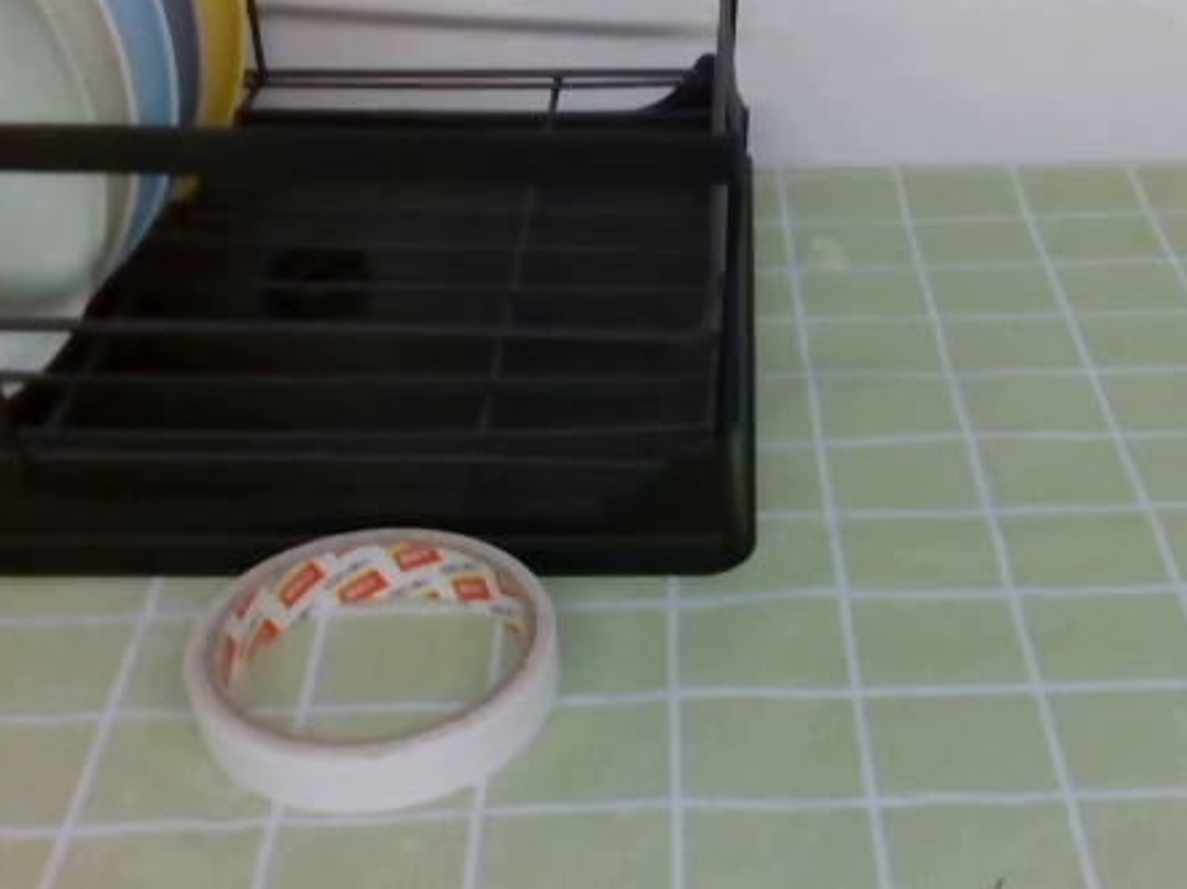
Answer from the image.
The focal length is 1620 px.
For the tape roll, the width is 3 inches.
